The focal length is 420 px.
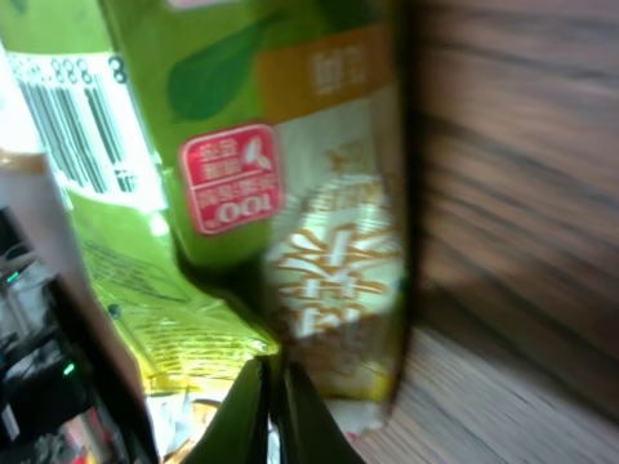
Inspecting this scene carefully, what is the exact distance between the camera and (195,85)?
0.199 ft

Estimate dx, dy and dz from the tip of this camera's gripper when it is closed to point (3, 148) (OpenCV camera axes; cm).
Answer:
(-13.4, -7.3, 8.7)

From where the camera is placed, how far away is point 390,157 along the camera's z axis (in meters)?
0.072

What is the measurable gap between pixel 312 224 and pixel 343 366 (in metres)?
0.036

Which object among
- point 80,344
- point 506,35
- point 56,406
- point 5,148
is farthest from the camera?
point 80,344

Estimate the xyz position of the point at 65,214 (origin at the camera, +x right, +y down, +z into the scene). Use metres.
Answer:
(-0.204, -0.015, 0.332)

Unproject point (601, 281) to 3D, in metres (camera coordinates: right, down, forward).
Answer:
(0.043, 0.007, 0.066)

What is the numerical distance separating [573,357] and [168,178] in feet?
0.241

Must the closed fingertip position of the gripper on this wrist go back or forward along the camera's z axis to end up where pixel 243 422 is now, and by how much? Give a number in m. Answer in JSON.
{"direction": "back", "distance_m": 0.030}

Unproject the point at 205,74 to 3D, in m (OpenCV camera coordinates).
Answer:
(-0.015, -0.023, 0.060)

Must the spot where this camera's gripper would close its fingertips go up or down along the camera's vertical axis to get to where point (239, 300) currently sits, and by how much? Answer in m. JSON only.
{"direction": "up", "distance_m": 0.021}

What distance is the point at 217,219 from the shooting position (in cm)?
7.2

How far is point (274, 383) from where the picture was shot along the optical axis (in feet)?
0.273

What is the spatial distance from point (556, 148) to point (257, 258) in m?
0.050

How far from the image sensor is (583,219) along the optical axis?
0.211 feet

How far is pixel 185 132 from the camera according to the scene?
0.064 m

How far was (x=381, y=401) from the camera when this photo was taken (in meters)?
0.106

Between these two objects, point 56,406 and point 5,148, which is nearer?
point 5,148

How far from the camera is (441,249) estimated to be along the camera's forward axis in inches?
3.29

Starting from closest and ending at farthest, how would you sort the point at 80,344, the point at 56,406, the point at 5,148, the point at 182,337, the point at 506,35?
the point at 506,35 < the point at 182,337 < the point at 5,148 < the point at 56,406 < the point at 80,344

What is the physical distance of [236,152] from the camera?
66 mm

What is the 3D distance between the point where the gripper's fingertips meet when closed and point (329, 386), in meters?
0.013

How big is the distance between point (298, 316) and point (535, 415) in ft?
0.157

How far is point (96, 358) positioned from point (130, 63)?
0.436 metres

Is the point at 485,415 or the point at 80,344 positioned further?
the point at 80,344

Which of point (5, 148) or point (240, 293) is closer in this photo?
point (240, 293)
